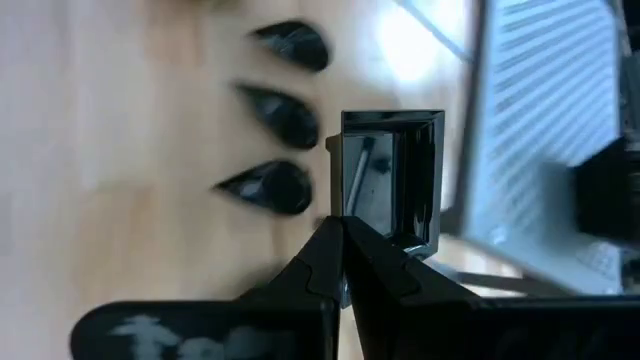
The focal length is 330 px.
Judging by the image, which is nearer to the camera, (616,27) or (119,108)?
(119,108)

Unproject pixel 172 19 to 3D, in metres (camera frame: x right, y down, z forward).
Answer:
(-0.114, -0.126, 0.251)

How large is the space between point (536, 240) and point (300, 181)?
0.18 m

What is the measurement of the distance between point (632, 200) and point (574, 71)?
5.30 inches

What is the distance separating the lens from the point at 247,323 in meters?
0.03

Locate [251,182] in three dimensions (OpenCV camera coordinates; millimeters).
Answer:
(-54, 1, 264)

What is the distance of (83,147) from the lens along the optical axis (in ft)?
0.69

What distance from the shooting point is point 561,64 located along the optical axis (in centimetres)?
27.4

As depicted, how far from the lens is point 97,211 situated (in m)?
0.21

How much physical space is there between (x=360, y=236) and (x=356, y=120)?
2.02 inches

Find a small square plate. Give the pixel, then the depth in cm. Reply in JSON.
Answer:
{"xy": [392, 174], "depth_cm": 14.3}

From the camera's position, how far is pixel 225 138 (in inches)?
10.38

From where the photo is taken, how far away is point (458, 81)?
0.46 m

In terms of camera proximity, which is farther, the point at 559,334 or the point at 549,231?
the point at 549,231

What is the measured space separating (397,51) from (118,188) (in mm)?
331

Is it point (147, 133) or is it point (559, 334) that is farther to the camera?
point (147, 133)

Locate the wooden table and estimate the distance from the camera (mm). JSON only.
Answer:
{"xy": [111, 150], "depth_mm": 218}

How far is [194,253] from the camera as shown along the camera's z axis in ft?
0.79

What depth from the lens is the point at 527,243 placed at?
0.680ft
